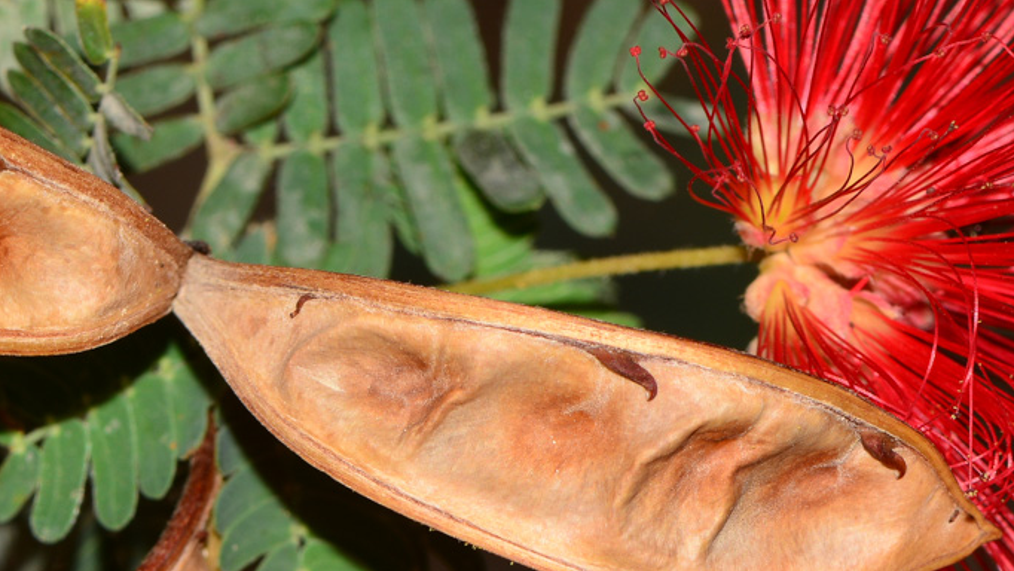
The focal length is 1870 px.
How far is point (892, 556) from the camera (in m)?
0.103
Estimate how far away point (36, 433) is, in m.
0.117
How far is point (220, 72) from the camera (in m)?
0.119
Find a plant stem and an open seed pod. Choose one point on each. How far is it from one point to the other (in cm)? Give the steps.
Plant stem: pixel (610, 269), depth ≈ 11.1 cm
Open seed pod: pixel (289, 345), depth ≈ 9.8 cm
Difference across the image ≈ 1.9 cm
Depth difference = 11.1 - 9.8 = 1.3 cm
Total distance = √(difference across the image² + depth difference²) = √(1.9² + 1.3²) = 2.3 cm
